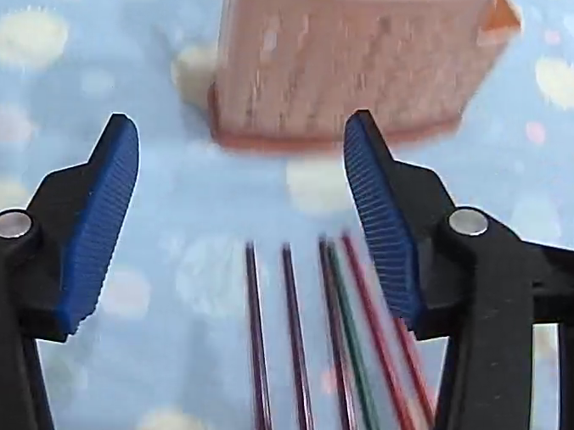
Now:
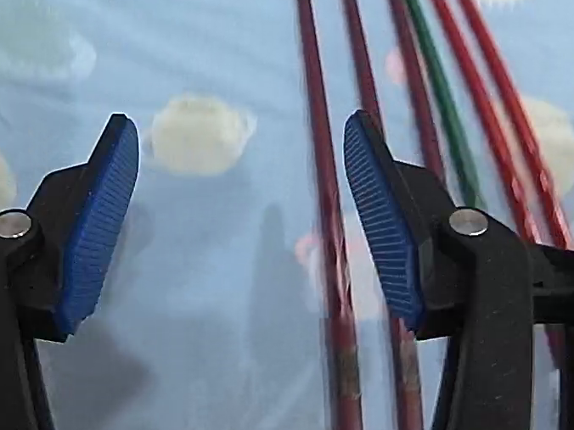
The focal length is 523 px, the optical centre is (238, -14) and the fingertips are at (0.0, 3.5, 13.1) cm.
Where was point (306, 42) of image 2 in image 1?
[256, 372]
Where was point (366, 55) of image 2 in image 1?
[305, 378]
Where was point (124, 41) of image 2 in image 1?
[108, 363]
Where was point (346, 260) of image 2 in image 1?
out of view
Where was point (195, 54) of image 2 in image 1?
[166, 378]
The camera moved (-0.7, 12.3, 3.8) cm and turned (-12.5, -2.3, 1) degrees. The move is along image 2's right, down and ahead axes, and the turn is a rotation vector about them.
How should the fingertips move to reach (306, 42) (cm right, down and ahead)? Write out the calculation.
Same point in image 1: (256, 372)
Lens distortion: too large to triangulate
Estimated depth: about 22.0 cm
Right of the camera = (x - centre x) * depth / focal length = (306 - 238) * 22.0 / 523 = 2.9 cm
Down from the camera = (y - centre y) * depth / focal length = (42 - (-14)) * 22.0 / 523 = 2.4 cm
Offset = (right, down, depth) - fingertips = (2.9, 2.4, 22.0) - (0.0, 3.5, 13.1) = (2.9, -1.1, 8.9) cm
Between the fingers? no
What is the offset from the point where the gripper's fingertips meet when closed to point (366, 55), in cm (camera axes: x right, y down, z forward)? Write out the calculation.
Same point in image 1: (305, 378)
Lens distortion: too large to triangulate
Estimated depth: about 21.7 cm
Right of the camera: about 5.4 cm
Down from the camera: about 3.0 cm
Offset = (right, down, depth) - fingertips = (5.4, 3.0, 21.7) - (0.0, 3.5, 13.1) = (5.4, -0.5, 8.6) cm
Between the fingers? no
